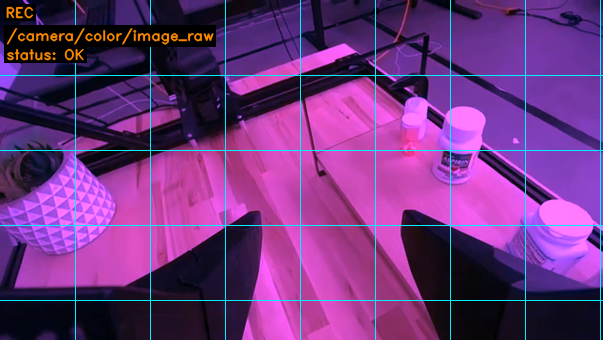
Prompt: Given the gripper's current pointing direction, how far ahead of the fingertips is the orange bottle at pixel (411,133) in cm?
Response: 33.5 cm

